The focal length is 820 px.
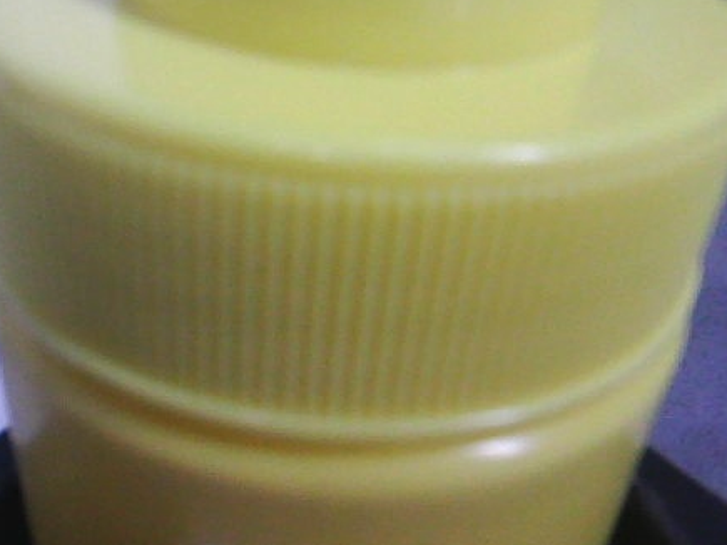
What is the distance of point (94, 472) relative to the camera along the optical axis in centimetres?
6.6

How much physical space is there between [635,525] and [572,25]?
51mm

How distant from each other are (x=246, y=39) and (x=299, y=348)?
0.024 metres

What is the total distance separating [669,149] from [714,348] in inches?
9.68

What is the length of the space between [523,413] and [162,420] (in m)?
0.026

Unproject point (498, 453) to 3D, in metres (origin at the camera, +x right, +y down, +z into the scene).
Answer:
(0.010, 0.014, 0.064)

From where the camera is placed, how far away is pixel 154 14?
6.4cm

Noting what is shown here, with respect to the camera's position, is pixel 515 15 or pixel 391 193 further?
pixel 515 15

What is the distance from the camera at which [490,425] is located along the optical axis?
0.205 ft

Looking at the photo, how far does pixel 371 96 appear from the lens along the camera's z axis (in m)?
0.055

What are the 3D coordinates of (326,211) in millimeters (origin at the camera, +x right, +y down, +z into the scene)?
(-2, -3, 47)

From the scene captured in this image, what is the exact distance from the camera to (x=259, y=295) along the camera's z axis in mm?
50

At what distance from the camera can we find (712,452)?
37.0 cm

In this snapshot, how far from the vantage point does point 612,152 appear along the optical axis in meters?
0.079

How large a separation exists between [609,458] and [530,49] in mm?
37

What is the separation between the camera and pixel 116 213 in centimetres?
5.0

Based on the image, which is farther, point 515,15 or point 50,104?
point 515,15

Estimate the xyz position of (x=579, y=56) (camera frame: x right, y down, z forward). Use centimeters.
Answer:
(2.3, -2.3, 9.0)

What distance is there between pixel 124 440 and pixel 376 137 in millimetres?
32

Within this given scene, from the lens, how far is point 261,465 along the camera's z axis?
5.7 cm
